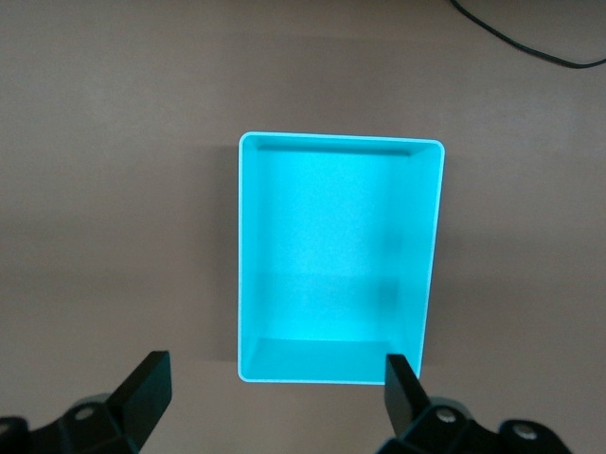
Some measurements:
**Question:** Can you tell how far the spot at (345, 204) is from the camera? Tell me briefly.
**Answer:** Looks like 493mm.

**Question:** how far away is the spot at (48, 49) from the bin @ (339, 255)
Tell me briefly.
**Answer:** I get 452mm.

**Question:** Is the bin @ (339, 255) out past 350mm from the camera? Yes or no?
**Answer:** yes

**Question:** Work out how far the spot at (178, 303) is from the camera's viewpoint. Tell me briefly.
**Answer:** I'd estimate 514mm.

**Question:** The spot at (498, 322) is how far from the camera? Tell me briefly.
**Answer:** Around 528mm.

**Question:** Could you estimate how far the spot at (48, 49) is from the camera? Tell me briefly.
**Answer:** Its depth is about 451mm.

**Question:** Of the two, the spot at (180, 27) and the spot at (199, 351), which is closest to the camera? Tell me briefly.
**Answer:** Looks like the spot at (180, 27).

**Question:** is the spot at (41, 93) closer than 800mm to the camera
Yes or no?
**Answer:** yes

